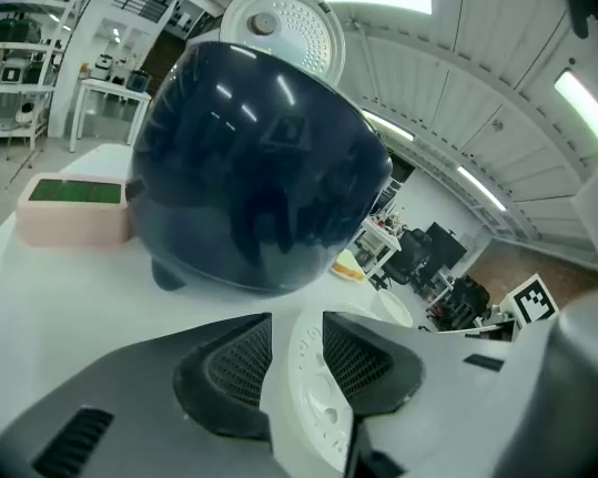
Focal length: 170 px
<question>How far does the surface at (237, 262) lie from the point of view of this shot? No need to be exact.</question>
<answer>13 cm.</answer>
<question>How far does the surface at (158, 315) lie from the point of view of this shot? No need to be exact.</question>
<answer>13 cm.</answer>
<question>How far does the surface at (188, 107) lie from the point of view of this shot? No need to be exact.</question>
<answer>7 cm.</answer>
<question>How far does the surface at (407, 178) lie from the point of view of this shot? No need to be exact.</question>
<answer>409 cm.</answer>
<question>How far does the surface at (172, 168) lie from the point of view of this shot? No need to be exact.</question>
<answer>8 cm.</answer>
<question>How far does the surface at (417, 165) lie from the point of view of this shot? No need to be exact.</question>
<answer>370 cm.</answer>
